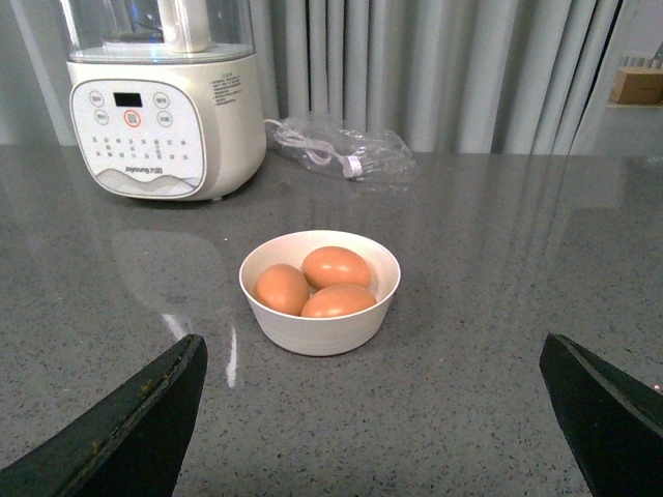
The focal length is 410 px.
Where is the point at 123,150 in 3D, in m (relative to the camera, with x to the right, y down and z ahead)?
(-0.237, -0.117, 0.465)

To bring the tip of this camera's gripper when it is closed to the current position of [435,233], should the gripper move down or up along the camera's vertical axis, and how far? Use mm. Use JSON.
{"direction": "up", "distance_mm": 45}

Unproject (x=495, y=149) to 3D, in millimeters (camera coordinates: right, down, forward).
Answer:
(295, -188, 743)

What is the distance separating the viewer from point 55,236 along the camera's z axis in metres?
0.46

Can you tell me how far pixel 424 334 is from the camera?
31.6 cm

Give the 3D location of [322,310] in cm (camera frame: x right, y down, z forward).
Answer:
(-0.7, 3.8, 27.8)

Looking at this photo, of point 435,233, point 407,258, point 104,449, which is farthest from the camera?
point 435,233

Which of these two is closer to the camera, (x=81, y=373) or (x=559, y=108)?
(x=81, y=373)

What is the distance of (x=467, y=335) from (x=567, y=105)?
555 mm

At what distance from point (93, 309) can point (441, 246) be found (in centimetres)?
33.3

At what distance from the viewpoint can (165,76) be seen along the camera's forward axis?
42.3 centimetres

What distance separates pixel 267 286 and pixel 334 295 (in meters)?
0.05

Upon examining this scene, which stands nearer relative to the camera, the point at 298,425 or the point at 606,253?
the point at 298,425

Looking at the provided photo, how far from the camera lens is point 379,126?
0.71m

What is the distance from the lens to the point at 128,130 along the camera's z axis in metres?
0.45

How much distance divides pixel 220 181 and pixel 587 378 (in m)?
0.47

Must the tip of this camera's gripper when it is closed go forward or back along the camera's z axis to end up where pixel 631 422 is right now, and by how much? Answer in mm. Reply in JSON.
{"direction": "back", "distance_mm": 27}

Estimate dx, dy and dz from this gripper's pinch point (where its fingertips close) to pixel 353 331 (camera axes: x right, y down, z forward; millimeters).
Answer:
(6, 30, 179)

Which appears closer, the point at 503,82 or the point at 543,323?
the point at 543,323

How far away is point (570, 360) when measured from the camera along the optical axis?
0.09 metres

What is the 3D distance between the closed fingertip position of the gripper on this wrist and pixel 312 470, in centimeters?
15.8

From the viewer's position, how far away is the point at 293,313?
296mm

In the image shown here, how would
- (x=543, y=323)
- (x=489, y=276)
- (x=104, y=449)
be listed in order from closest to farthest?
(x=104, y=449) < (x=543, y=323) < (x=489, y=276)

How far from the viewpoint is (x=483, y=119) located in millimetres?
699

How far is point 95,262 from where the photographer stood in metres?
0.41

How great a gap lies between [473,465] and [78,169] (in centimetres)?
69.4

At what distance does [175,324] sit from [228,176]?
231 millimetres
